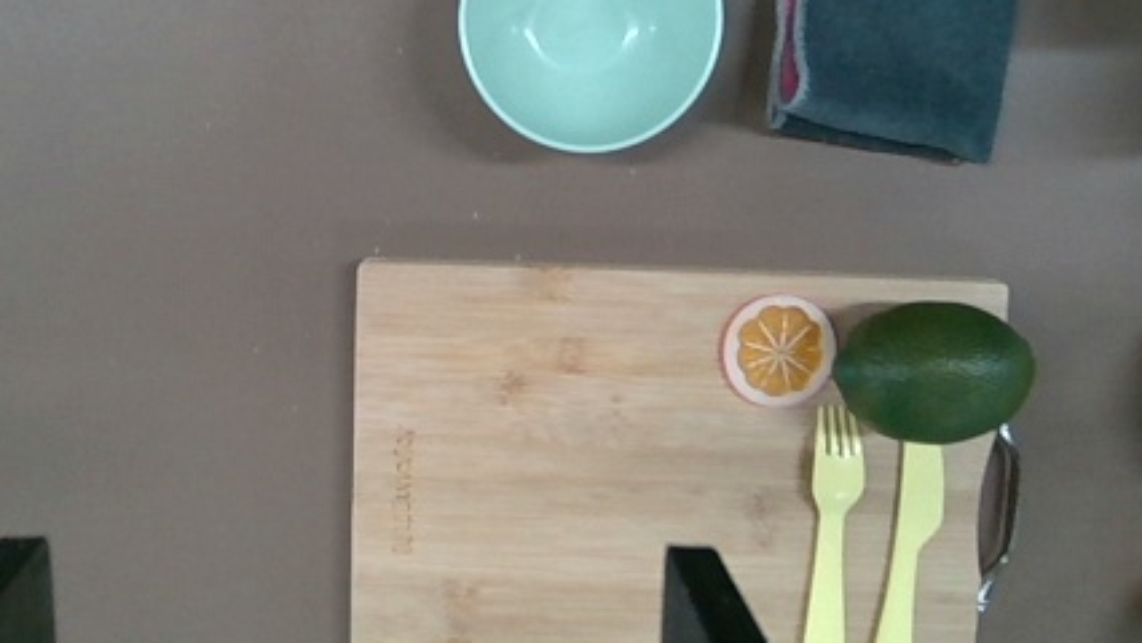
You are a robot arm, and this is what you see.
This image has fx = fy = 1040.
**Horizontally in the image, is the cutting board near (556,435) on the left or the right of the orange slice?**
left

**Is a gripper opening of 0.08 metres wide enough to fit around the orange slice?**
yes

